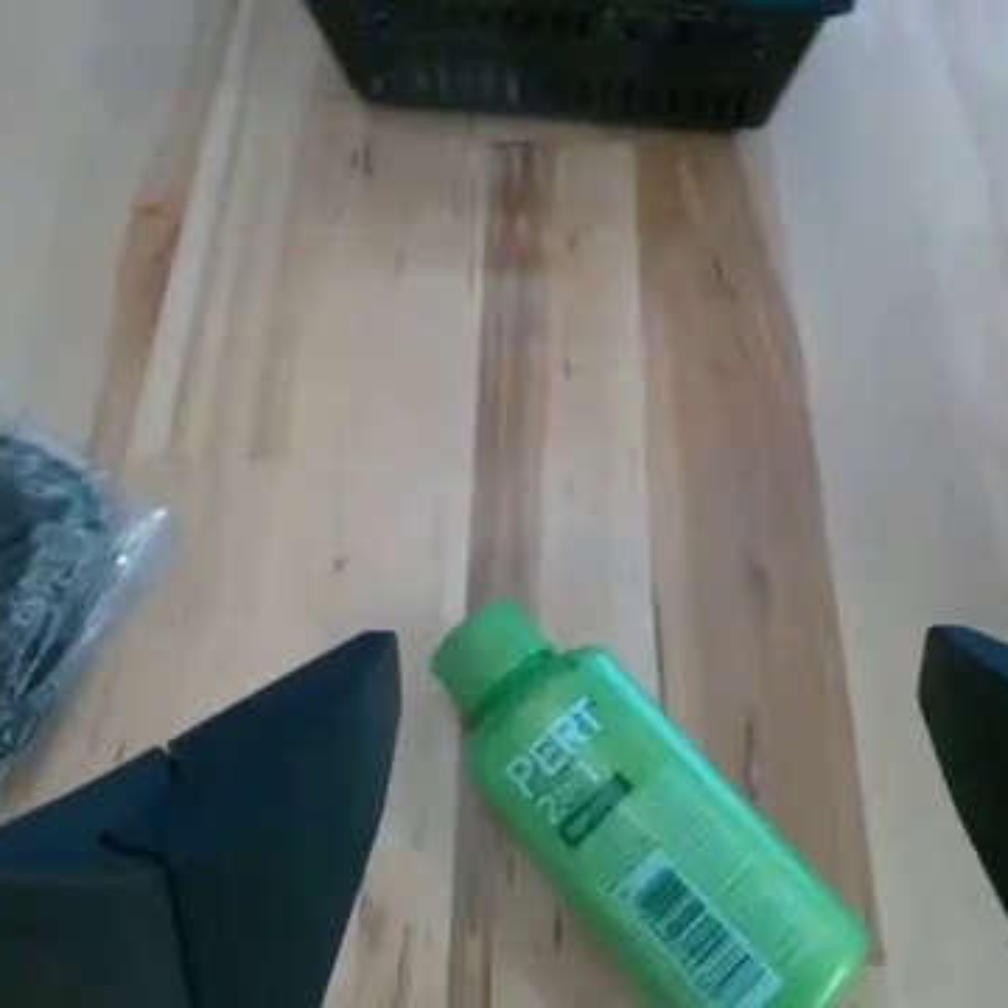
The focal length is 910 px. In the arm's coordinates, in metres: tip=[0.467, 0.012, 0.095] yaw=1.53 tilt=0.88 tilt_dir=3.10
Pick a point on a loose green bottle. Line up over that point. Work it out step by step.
Loose green bottle: at (642, 821)
Going straight down, the gripper lands at: (648, 787)
Error right in the image ≈ -0.002 m
Error up in the image ≈ -0.006 m
Image right, in the arm's axes = (cos(yaw), sin(yaw)) = (cos(1.53), sin(1.53)) = (0.041, 0.999)
Image up, in the arm's axes = (-sin(yaw), cos(yaw)) = (-0.999, 0.041)
Move = error right × image right + error up × image up = -0.002 × (0.041, 0.999) + (-0.006) × (-0.999, 0.041) = (0.006, -0.002) m
New position = tip + move = (0.467, 0.012) + (0.006, -0.002) = (0.473, 0.010) m
Distance to move = √(0.006² + (-0.002)²) = 0.006 m
Lined up to begin with (within 0.02 m)? 0.006 < 0.02, so yes
